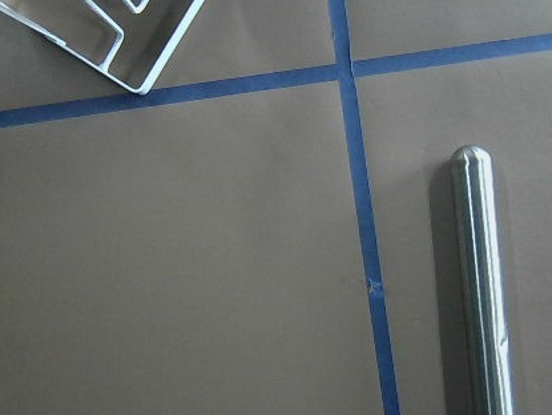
### how far away is point (19, 319) from the camera in this shot
Tell me briefly.
The depth is 38.2 centimeters.

### Camera distance of point (281, 45)? Tell me briefly.
Roughly 37.0 centimeters from the viewpoint.

### Not the pixel distance, the real one: how far is point (0, 149) from point (19, 319)? Tell me briefly.
About 10.3 centimeters apart.

### How much is the distance from point (281, 45) to point (61, 221)? Tell me briefly.
~16.9 centimeters

### Could you estimate how far point (0, 149) is from the camera? Tell me briefly.
Maybe 37.7 centimeters.

### What is the distance between the camera and point (164, 201)? Tell me briefly.
About 37.6 centimeters from the camera.

### How far does point (61, 221) lie from the point of view of this shot? Tell me briefly.
The depth is 37.8 centimeters.

### Point (305, 402) — depth? Tell me briefly.
I'd say 38.1 centimeters.

